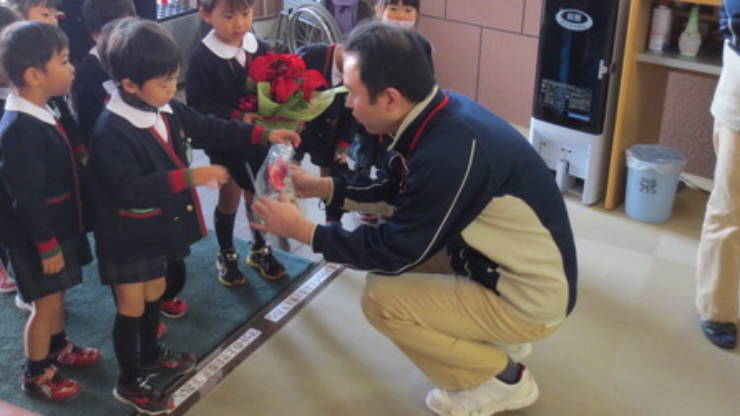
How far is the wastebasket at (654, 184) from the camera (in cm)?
289.1
